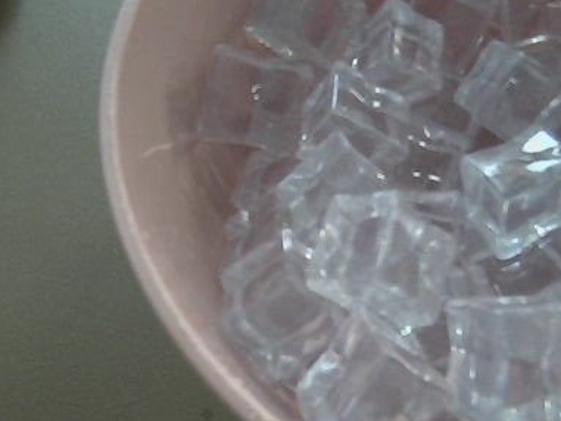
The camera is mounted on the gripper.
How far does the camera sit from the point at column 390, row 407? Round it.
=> Around 5 inches.
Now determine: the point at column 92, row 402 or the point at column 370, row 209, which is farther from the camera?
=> The point at column 92, row 402.
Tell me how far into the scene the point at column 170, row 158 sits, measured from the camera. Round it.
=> Around 6 inches.
